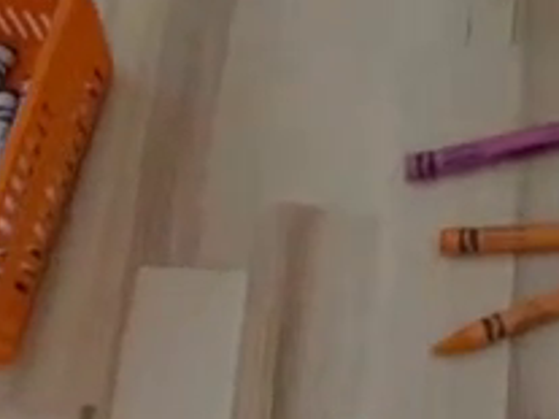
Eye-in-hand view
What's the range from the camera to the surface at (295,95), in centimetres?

Approx. 33.6 cm

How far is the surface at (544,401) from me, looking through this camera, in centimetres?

Approx. 27.2 cm

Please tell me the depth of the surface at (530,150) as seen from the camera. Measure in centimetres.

Approx. 30.3 cm

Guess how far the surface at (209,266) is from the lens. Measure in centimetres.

Approx. 31.8 cm

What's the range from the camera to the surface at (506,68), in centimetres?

Approx. 32.0 cm

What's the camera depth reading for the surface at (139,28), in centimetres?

Approx. 36.3 cm

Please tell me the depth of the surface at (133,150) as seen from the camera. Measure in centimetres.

Approx. 34.3 cm

